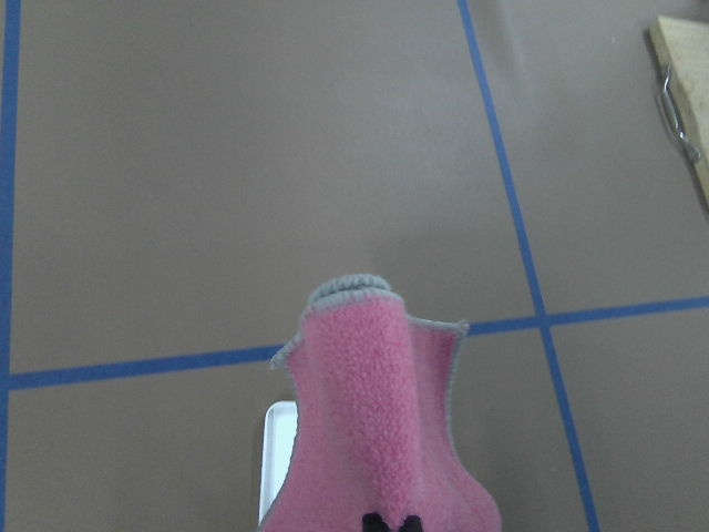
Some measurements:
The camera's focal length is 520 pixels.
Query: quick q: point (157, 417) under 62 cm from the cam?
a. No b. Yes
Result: b
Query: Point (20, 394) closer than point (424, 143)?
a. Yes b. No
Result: a
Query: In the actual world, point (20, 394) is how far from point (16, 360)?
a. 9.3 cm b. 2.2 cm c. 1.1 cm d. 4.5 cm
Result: b
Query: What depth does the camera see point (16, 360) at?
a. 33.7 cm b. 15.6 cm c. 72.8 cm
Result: a
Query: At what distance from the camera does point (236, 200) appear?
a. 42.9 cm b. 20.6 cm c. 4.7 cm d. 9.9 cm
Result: a
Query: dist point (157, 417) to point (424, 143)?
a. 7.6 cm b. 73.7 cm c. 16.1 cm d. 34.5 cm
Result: d
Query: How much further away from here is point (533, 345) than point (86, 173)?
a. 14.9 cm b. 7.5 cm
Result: b
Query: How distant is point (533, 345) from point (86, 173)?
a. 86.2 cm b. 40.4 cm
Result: b
